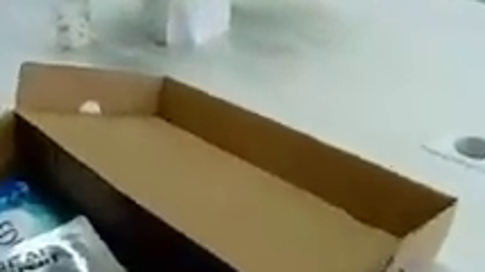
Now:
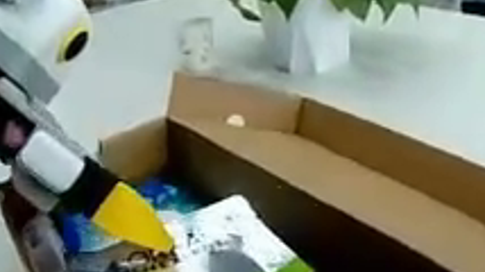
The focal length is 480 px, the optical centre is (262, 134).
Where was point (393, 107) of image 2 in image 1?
[271, 79]
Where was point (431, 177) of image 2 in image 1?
[293, 164]
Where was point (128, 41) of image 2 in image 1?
[4, 16]
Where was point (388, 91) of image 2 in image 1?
[272, 60]
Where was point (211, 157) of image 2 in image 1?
[56, 154]
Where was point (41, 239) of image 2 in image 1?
out of view
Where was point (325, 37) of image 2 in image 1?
[202, 7]
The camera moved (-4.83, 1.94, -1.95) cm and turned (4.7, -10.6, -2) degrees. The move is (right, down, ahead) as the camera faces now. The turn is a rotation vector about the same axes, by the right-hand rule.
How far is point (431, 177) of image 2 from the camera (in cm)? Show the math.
Match in image 1: (293, 164)
Lens distortion: too large to triangulate
Depth: about 37.1 cm
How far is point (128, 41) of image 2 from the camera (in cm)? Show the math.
Match in image 1: (4, 16)
Lens distortion: too large to triangulate
Depth: about 110.0 cm
